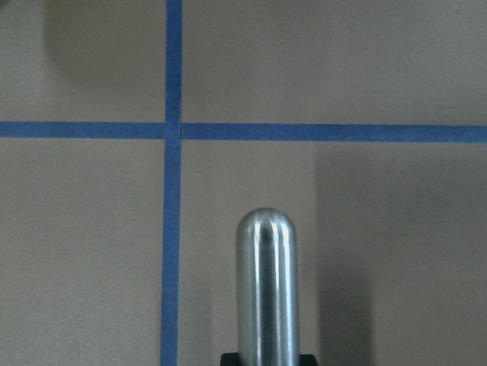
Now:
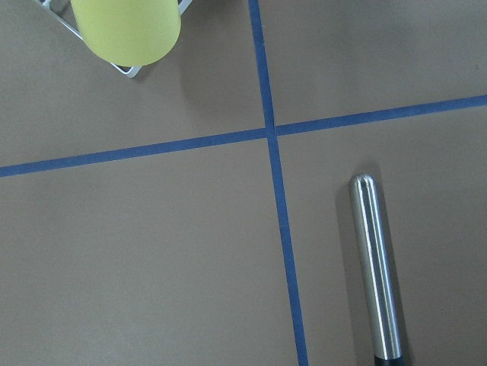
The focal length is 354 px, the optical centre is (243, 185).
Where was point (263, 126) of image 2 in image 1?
[162, 120]
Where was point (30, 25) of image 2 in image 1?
out of view
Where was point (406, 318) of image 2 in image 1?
out of view
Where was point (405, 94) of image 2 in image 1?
[404, 103]
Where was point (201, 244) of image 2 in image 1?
[30, 296]
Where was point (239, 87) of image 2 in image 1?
[133, 50]
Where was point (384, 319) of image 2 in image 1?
out of view
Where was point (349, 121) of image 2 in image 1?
[304, 134]
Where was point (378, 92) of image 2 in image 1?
[359, 94]
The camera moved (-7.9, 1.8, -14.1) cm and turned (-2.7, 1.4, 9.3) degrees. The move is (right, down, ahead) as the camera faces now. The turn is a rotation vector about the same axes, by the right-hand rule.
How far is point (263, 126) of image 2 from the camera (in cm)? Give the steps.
Match in image 1: (162, 120)
Lens distortion: small
Corrected for the turn = (162, 120) rotated by (2.7, -1.4, -9.3) degrees = (141, 117)
Disparity in x = 141 - 263 = -122 px
Pixels from centre = 141 - 243 = -102 px
Depth = (focal length · move right - pixels from centre · move ahead) / disparity = (354 · (-7.9) - (-102) · (-14.1)) / (-122) = (-2796.6 - 1438.2) / (-122) = -4234.8 / (-122) = 34.7 cm
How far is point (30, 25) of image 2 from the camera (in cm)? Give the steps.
Match in image 1: out of view, so can't triangulate
Depth ≈ 34.8 cm
